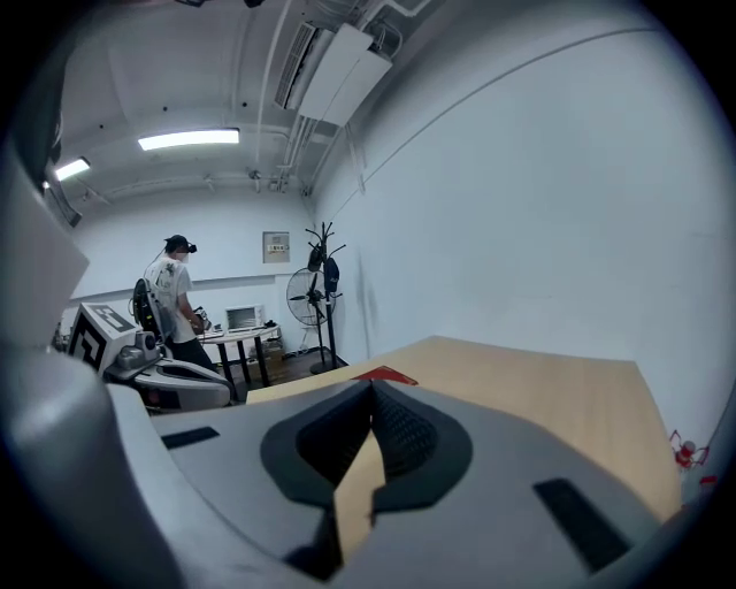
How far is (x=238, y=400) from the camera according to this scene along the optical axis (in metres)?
1.414

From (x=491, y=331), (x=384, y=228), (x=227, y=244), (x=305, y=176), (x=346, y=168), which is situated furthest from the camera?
(x=305, y=176)

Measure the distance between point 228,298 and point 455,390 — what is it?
316.5 centimetres

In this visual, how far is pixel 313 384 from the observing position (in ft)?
1.858

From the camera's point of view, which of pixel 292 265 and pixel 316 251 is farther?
pixel 292 265

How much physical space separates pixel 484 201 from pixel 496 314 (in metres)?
0.534

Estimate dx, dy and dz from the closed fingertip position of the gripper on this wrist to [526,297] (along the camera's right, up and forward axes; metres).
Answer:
(0.644, 0.044, 0.474)

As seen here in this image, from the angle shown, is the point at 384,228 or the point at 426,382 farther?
the point at 384,228

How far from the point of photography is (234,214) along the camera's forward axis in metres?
2.261

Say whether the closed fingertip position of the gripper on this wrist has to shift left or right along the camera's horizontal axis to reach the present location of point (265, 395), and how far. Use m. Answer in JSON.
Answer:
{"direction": "left", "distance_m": 0.360}

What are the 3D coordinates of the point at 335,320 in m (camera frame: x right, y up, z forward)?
(-0.540, -0.368, 2.488)

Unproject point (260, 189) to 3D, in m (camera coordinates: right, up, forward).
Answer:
(-1.955, 1.858, 2.451)

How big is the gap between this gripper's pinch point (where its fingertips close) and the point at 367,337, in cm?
166.5

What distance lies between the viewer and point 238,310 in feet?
5.405

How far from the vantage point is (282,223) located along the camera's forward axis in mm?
2722

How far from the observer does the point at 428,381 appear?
522 millimetres

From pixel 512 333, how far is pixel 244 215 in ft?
11.707

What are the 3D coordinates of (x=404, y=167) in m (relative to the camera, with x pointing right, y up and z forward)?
(0.232, 0.929, 1.082)

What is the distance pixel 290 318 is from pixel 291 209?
1.946 meters

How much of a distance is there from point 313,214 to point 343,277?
1742 millimetres

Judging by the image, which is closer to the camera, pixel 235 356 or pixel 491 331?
pixel 491 331

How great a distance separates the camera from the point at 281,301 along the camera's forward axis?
2.780 metres

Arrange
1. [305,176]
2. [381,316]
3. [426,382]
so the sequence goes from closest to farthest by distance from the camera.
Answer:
[426,382], [381,316], [305,176]

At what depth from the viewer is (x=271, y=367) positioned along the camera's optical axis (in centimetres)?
229.3

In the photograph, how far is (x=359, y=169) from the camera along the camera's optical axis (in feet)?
5.096

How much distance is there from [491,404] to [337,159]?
9.078 feet

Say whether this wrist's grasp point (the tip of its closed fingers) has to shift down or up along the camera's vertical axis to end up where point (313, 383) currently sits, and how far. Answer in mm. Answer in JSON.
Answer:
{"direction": "down", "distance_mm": 269}
